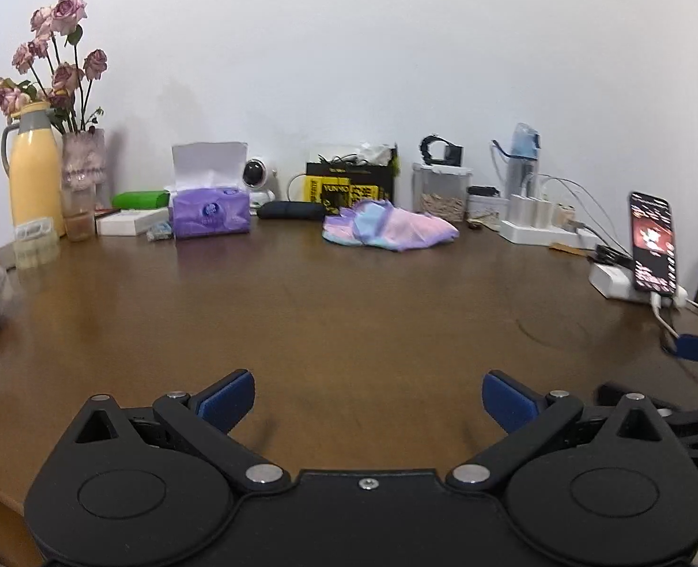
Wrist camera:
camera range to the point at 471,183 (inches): 32
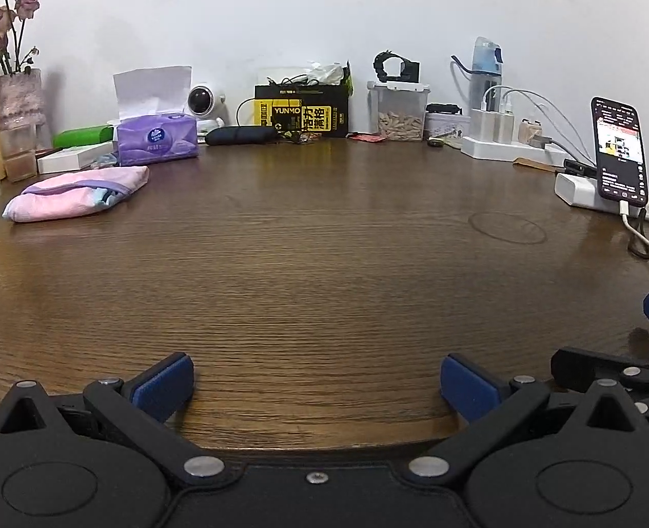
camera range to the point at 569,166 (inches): 21
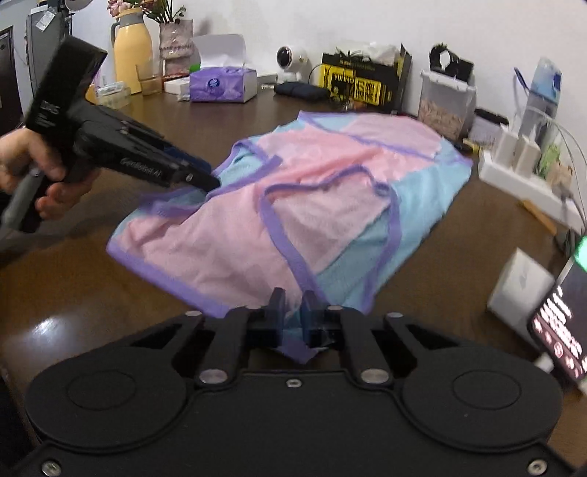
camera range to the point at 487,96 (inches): 17
